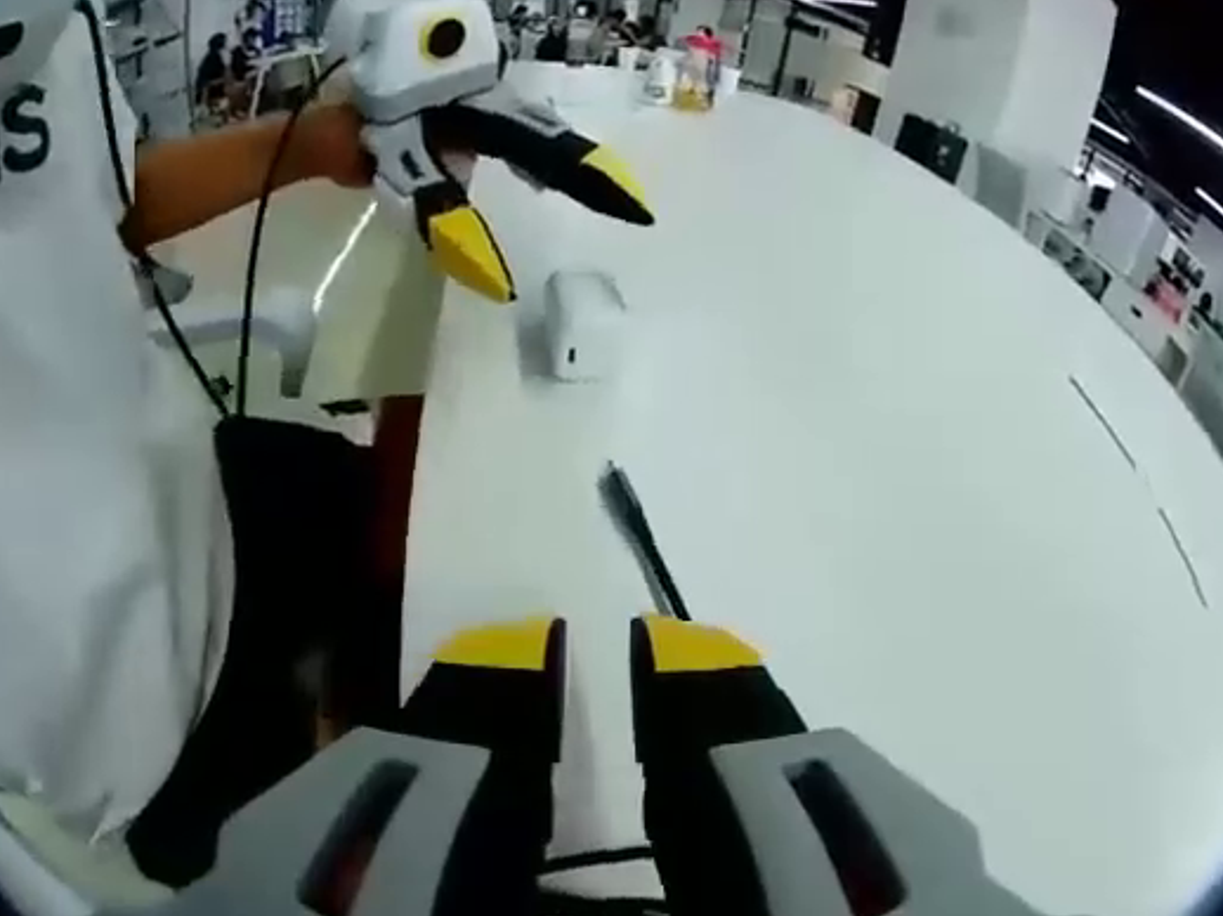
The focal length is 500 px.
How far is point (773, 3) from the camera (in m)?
4.516
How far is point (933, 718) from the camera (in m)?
0.127
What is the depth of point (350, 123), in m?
0.215
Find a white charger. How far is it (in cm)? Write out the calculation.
Pixel: (586, 310)
Endpoints: (586, 272), (586, 381)
Span in the image = 381 - 272 = 109 px
Actual span ≈ 5.1 cm
Depth = focal length · actual span / span in the image = 500 · 5.1 / 109 = 23.4 cm
